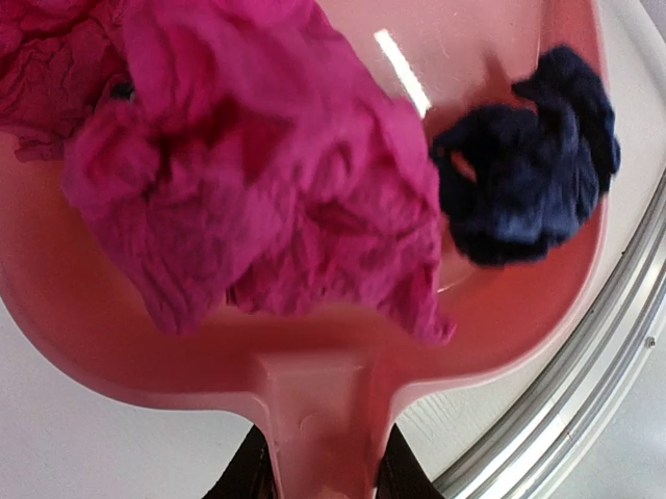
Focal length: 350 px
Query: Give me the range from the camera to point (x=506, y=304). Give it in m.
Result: about 0.083 m
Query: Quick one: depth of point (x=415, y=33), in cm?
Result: about 9.0 cm
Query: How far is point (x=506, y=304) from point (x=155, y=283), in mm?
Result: about 82 mm
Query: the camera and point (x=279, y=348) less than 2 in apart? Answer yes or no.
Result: no
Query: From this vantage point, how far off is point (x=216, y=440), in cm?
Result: about 16.3 cm
